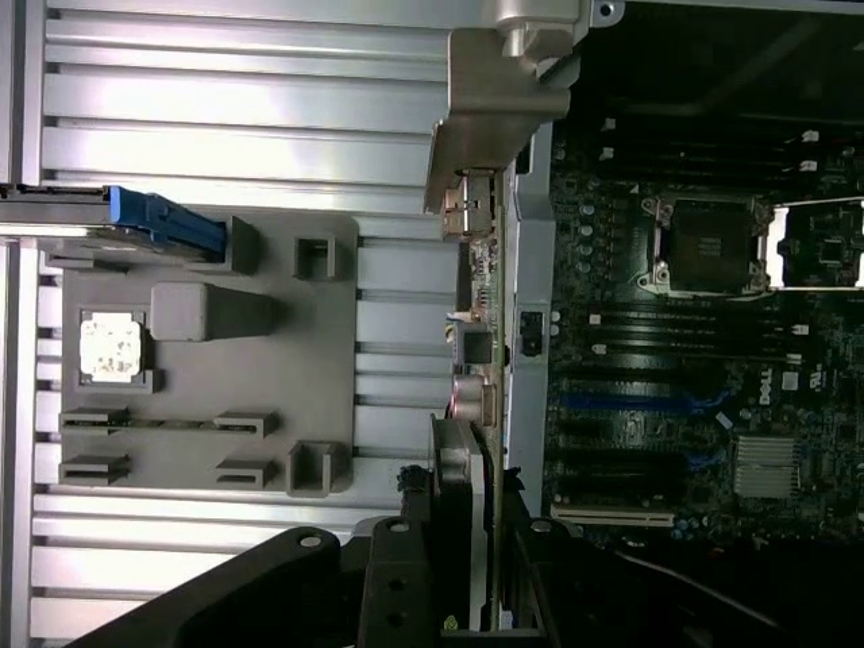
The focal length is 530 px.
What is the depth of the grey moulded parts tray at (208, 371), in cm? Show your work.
Physical span ≈ 21.4 cm
Edge pixels: (64, 349), (352, 354)
Apparent span = √((352 - 64)² + (354 - 349)²) = 288 px
Distance = focal length · physical span / apparent span = 530 · 21.4 / 288 = 39.4 cm
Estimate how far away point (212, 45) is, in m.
0.40
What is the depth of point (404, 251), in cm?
40.2
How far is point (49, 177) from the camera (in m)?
0.40
